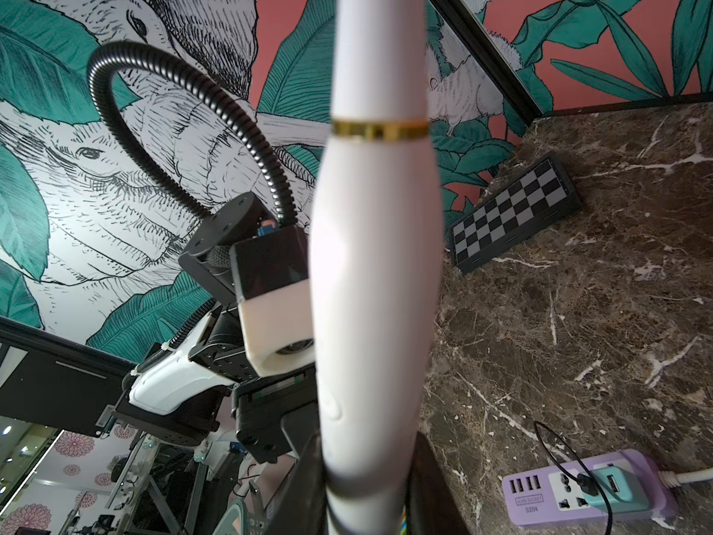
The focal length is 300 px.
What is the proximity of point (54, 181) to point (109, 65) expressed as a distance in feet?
2.175

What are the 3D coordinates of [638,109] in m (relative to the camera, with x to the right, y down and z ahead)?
(0.471, -0.246, 0.495)

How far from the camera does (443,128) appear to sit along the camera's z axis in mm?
706

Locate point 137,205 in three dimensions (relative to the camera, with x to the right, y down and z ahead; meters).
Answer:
(-0.436, -0.114, 0.610)

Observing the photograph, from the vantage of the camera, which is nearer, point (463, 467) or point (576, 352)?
point (576, 352)

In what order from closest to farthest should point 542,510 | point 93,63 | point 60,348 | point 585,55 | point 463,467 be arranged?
point 93,63, point 542,510, point 463,467, point 585,55, point 60,348

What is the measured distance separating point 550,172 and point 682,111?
0.574ft

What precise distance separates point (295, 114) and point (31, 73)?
42.5 cm

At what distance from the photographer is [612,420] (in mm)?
340

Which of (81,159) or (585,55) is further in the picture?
(81,159)

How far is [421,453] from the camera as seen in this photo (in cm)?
7.9

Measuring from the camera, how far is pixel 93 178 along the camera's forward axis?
22.77 inches

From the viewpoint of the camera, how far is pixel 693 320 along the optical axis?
1.064ft

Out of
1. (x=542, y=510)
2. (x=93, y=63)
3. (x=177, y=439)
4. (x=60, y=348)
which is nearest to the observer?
(x=93, y=63)

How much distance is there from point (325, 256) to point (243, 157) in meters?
0.651

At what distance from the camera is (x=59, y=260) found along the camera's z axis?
2.016 ft

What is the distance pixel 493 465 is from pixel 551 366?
156 mm

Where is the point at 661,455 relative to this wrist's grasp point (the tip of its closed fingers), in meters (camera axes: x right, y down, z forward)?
(0.311, 0.127, 0.201)

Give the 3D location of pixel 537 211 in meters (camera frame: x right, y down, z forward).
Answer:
(0.320, -0.090, 0.524)

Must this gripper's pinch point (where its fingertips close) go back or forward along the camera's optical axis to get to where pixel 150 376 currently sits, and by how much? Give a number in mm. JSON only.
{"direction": "forward", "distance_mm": 225}

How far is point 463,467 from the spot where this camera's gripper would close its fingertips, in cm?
46.2

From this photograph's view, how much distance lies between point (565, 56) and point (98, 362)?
113.9cm

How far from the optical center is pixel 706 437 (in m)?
0.279

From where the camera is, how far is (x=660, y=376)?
0.324 m

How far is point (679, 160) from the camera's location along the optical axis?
41.1cm

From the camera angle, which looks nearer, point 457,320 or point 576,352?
point 576,352

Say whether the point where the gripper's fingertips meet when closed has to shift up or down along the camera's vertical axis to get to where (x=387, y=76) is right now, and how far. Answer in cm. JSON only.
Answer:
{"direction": "up", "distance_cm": 7.8}
